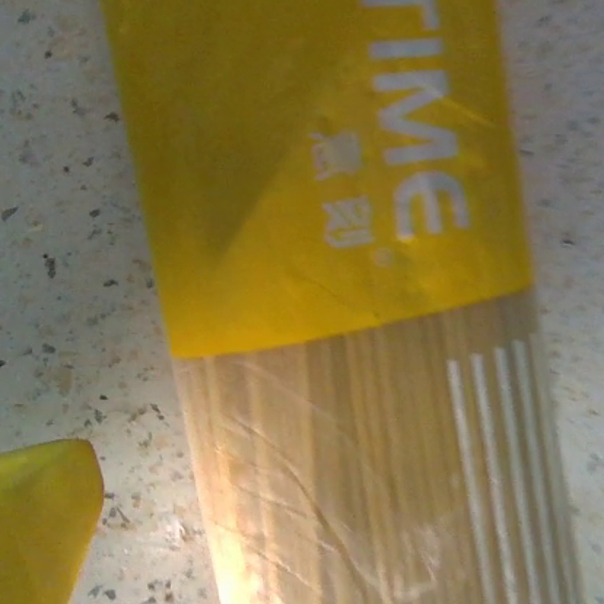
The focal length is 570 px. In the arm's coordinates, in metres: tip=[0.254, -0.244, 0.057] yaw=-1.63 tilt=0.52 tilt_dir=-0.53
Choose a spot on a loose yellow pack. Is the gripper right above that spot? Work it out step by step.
Loose yellow pack: pixel (328, 137)
Spot straight below the gripper: (343, 441)
Error right in the picture: about -0.003 m
Error up in the picture: about 0.058 m
Picture right, in the arm's axes = (cos(yaw), sin(yaw)) = (cos(-1.63), sin(-1.63)) = (-0.059, -0.998)
Picture up, in the arm's axes = (-sin(yaw), cos(yaw)) = (0.998, -0.059)
Move = error right * picture right + error up * picture up = -0.003 * (-0.059, -0.998) + 0.058 * (0.998, -0.059) = (0.058, 0.000) m
Target = tip + move = (0.254, -0.244) + (0.058, 0.000) = (0.312, -0.244) m
Length of the move = sqrt(0.058^2 + 0.000^2) = 0.058 m
Lined up (within 0.02 m)? 0.058 >= 0.02, so no
